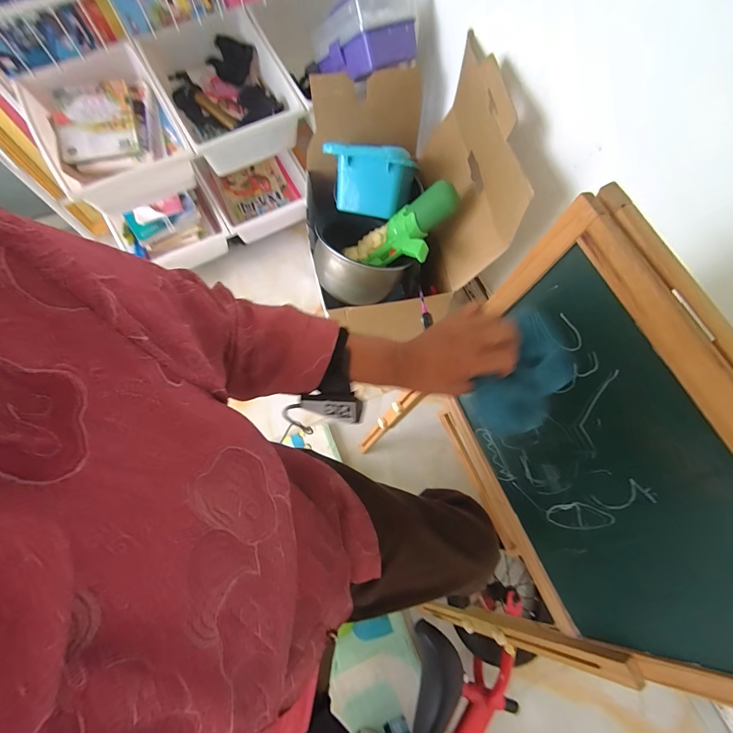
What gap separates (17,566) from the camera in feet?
0.372

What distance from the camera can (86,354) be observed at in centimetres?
17.3

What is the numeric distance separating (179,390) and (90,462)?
2.53 inches

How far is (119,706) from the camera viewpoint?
13.8 centimetres

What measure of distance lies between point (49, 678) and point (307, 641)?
0.739 feet

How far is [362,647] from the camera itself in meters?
0.841

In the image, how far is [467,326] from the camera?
0.368 metres

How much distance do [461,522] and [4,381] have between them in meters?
0.478

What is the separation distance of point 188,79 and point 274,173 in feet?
1.011

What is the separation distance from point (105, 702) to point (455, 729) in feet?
2.975

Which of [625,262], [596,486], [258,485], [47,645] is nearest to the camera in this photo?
[47,645]

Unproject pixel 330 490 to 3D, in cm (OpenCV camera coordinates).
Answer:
(-4.2, 15.3, 43.3)

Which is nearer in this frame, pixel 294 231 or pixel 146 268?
pixel 146 268

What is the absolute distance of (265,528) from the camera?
0.244 m

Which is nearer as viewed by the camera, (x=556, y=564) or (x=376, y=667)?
(x=556, y=564)

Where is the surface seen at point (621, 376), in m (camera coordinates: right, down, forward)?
(0.236, 0.010, 0.323)

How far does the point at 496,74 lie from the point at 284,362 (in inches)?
30.10

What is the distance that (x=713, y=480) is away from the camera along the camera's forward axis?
0.275 metres

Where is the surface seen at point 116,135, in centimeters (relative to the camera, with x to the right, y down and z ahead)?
(-56.9, -52.6, 86.3)

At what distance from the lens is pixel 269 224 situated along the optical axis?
1.171 meters

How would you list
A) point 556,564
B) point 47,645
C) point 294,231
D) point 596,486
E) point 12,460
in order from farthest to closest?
1. point 294,231
2. point 556,564
3. point 596,486
4. point 12,460
5. point 47,645

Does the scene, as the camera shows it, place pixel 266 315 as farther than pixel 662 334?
Yes

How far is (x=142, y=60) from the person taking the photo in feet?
2.782
